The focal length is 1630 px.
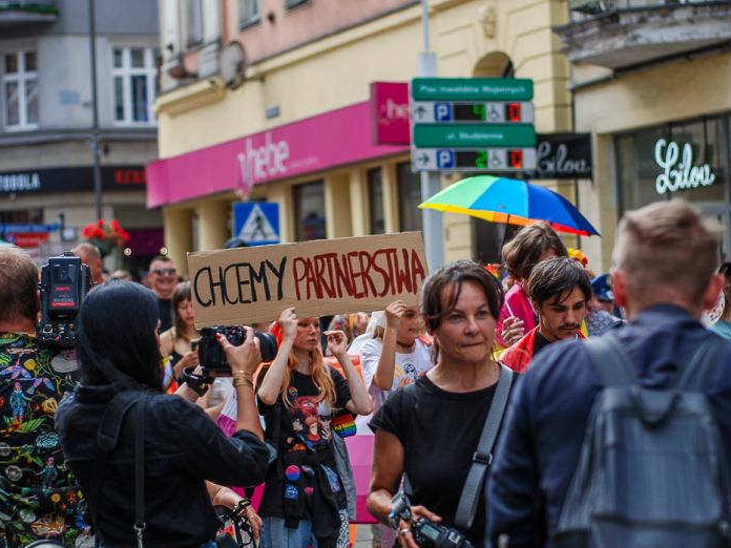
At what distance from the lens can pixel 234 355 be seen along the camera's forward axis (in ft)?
17.0

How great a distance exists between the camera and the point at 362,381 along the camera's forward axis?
25.4ft

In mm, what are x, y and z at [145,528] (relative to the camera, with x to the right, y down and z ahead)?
(-623, 721, 4601)

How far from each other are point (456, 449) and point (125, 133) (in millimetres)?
38251

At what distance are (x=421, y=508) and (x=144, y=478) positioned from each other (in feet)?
2.58

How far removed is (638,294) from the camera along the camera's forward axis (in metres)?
3.41

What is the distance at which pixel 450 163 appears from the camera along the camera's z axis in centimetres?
1572

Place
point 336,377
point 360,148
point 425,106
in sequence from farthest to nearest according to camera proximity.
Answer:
point 360,148, point 425,106, point 336,377

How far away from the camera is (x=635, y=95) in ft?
61.5

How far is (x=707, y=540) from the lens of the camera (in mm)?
3154

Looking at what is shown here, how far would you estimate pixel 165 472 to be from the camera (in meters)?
4.57

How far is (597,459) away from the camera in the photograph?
10.7 ft

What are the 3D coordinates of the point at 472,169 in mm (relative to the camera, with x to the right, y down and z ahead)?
(1041, -1021, 15901)

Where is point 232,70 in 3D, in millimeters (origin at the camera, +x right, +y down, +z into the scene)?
(-2395, -3664, 29291)

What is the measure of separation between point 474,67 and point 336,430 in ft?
48.2

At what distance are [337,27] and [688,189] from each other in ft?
30.9

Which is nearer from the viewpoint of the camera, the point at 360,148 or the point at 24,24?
the point at 360,148

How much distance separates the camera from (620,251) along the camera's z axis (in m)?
3.47

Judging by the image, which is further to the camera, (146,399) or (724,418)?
(146,399)

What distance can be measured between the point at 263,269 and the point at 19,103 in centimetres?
3795

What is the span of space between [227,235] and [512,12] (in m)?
12.2

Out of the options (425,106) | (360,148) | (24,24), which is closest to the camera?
(425,106)

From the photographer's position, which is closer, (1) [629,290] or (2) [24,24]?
(1) [629,290]
